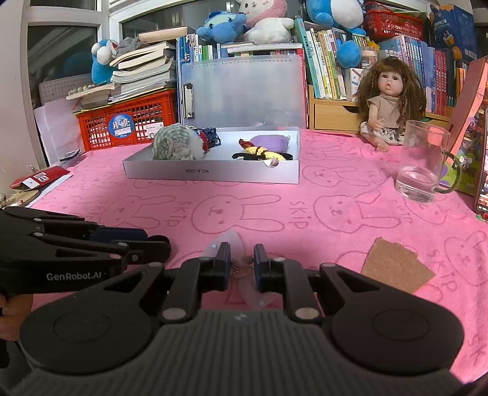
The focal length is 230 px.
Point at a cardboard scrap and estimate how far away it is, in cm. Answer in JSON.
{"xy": [390, 264], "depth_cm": 16.5}
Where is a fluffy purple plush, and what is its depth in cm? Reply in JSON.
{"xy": [277, 143], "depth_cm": 38.3}
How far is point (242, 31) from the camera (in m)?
0.566
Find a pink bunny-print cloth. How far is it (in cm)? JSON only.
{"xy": [344, 202], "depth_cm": 25.9}
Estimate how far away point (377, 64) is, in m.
0.415
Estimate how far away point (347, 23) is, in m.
0.477
